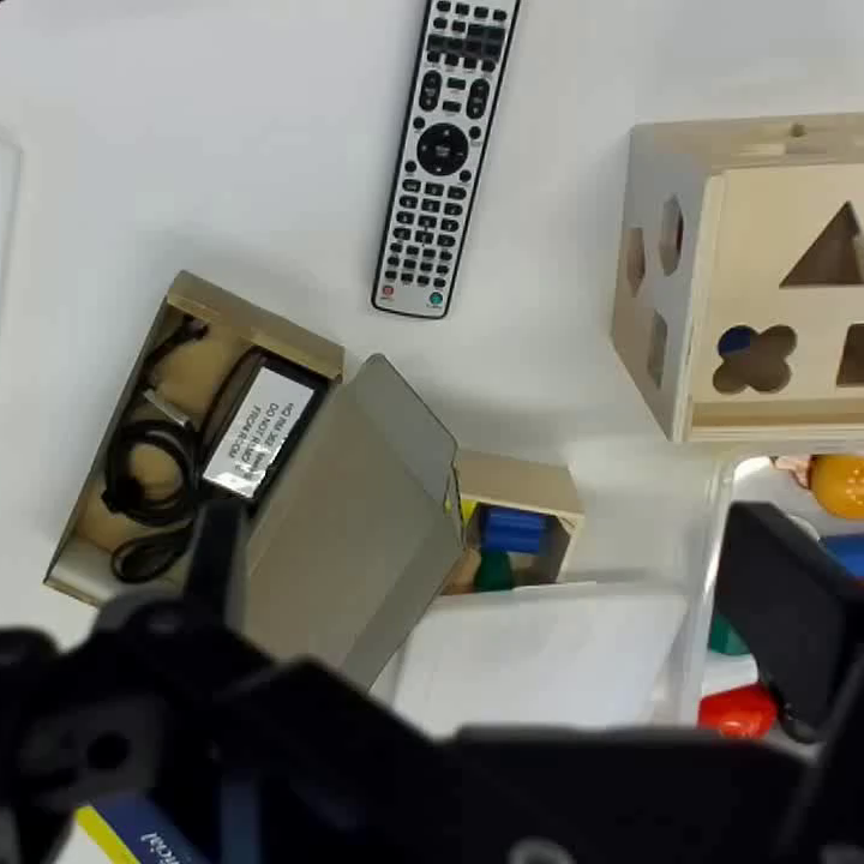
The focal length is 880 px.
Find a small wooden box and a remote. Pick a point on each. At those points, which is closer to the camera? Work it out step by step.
Small wooden box: at (817, 226), depth ≈ 41.3 cm
Remote: at (466, 43), depth ≈ 49.1 cm
Comparison: 41.3 < 49.1
Closer to the camera: small wooden box
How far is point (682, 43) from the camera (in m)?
0.500
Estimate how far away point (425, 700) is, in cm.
64.3
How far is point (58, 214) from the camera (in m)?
0.577
